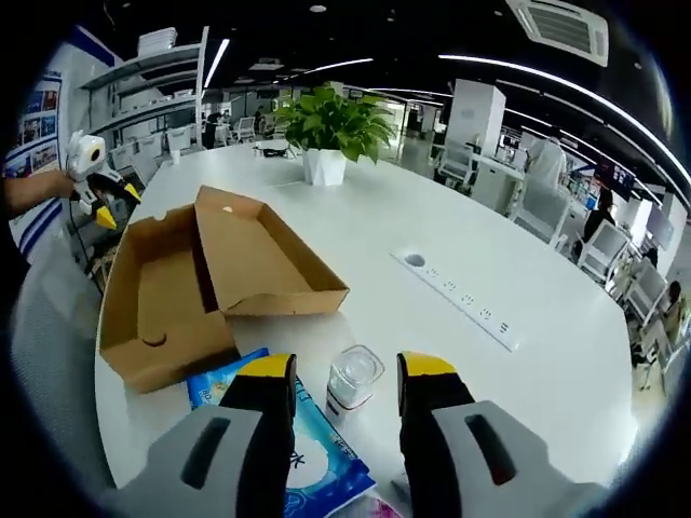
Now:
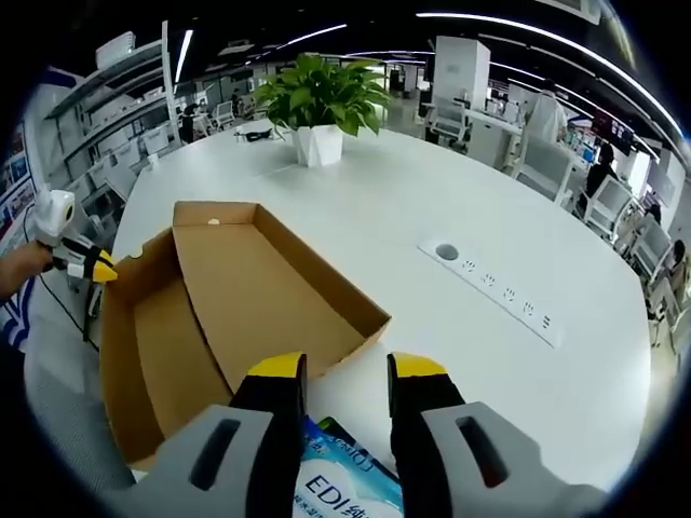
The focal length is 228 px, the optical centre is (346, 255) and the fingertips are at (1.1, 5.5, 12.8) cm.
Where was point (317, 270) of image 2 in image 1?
[303, 256]
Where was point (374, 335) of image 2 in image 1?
[332, 297]
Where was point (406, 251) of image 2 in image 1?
[380, 256]
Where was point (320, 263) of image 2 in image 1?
[306, 251]
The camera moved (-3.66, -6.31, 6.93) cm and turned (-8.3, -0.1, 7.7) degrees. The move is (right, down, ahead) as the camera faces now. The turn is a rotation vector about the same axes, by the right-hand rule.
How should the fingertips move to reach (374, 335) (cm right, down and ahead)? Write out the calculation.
In image 1: (332, 297)
Lens distortion: small
Without the rotation = (332, 297) rotated by (8.3, 0.1, -7.7) degrees = (336, 265)
Disparity in y = 265 − 335 = -70 px
Pixels from centre = 265 − 255 = 10 px
Depth = (focal length × move down − pixels from centre × move ahead) / disparity = (228 × (-6.31) − 10 × 6.93) / (-70) = (-1438.68 − 69.3) / (-70) = -1507.98 / (-70) = 21.5 cm
Right of the camera ≈ 2.7 cm
Down from the camera ≈ 7.9 cm
Offset = (right, down, depth) − fingertips = (2.7, 7.9, 21.5) − (1.1, 5.5, 12.8) = (1.6, 2.4, 8.7) cm
Would the fingertips close on that exact spot? no
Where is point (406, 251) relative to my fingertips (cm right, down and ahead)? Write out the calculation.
In image 1: (380, 256)
Lens distortion: small
Without the rotation = (380, 256) rotated by (8.3, 0.1, -7.7) degrees = (378, 218)
Disparity in y = 218 − 251 = -33 px
Pixels from centre = 218 − 255 = -37 px
Depth = (focal length × move down − pixels from centre × move ahead) / disparity = (228 × (-6.31) − (-37) × 6.93) / (-33) = (-1438.68 − (-256.41)) / (-33) = -1182.27 / (-33) = 35.8 cm
Right of the camera ≈ 9.6 cm
Down from the camera ≈ -0.6 cm
Offset = (right, down, depth) − fingertips = (9.6, -0.6, 35.8) − (1.1, 5.5, 12.8) = (8.5, -6.1, 23.0) cm
Would the fingertips close on that exact spot? no
